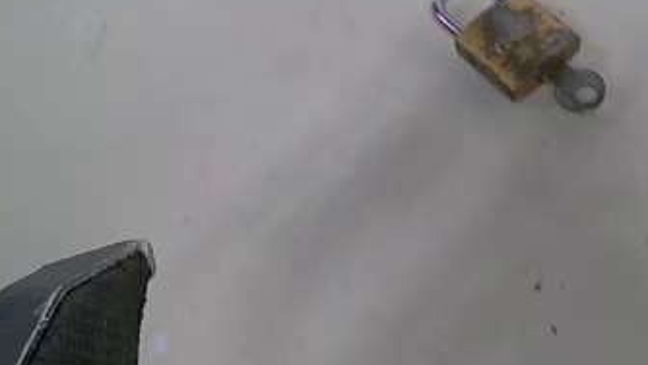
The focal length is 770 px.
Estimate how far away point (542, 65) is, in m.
0.185
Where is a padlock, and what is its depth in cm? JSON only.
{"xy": [511, 41], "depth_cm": 18.8}
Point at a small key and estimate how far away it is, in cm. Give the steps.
Position in the image: (579, 92)
Edges: (555, 90), (604, 90)
Span in pixels = 604 − 555 = 49 px
Actual span ≈ 1.1 cm
Distance from the camera = focal length × actual span / span in pixels = 770 × 1.1 / 49 = 17.3 cm
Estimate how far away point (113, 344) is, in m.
0.086
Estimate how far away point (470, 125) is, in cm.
18.5
